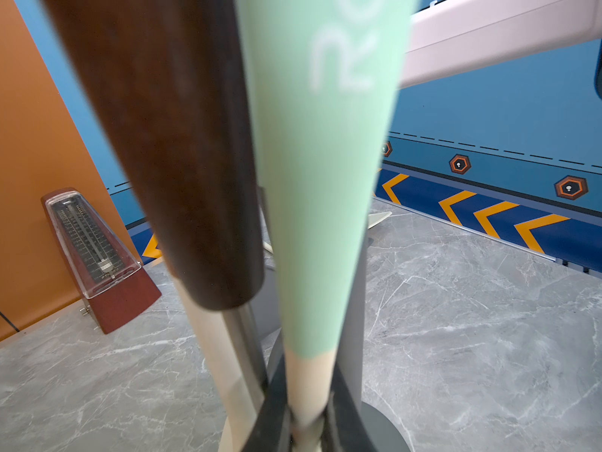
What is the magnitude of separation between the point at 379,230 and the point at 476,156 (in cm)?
27.0

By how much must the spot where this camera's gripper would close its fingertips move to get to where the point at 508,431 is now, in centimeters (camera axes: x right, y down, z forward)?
(22.7, 16.3, 17.7)

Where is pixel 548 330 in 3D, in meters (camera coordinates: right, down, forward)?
(0.365, 0.145, 0.360)

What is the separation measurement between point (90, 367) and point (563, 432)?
59.3 cm

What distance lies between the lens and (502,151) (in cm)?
52.1

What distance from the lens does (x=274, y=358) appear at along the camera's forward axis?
0.928ft

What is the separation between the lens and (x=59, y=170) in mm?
416

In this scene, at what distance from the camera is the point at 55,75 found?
1.237ft

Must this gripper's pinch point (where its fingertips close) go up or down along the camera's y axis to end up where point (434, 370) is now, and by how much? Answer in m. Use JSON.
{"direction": "down", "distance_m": 0.130}

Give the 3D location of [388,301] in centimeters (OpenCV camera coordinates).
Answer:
(14.7, 11.9, 42.1)

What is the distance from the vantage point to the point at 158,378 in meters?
0.349

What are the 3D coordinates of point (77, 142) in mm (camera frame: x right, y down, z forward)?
(-362, -128, 420)

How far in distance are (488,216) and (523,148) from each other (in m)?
0.154

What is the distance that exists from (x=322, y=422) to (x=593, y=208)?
0.675 m

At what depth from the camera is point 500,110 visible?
499 millimetres

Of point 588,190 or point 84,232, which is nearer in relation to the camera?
point 84,232

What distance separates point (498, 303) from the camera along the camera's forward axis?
0.403 m

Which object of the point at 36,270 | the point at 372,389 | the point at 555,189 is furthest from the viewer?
the point at 555,189

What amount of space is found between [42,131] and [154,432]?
16.76 inches

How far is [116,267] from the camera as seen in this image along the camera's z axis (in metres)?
0.403

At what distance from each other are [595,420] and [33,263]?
31.66 inches

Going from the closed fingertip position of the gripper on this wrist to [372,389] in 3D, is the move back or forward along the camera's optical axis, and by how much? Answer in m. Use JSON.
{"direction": "forward", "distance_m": 0.222}

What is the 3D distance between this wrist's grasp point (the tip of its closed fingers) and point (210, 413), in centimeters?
29.2

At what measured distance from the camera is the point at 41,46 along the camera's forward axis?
0.358 meters

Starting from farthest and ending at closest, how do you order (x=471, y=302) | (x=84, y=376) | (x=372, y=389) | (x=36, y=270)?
(x=36, y=270)
(x=471, y=302)
(x=84, y=376)
(x=372, y=389)

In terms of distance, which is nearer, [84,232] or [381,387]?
[381,387]

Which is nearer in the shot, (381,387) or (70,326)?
(381,387)
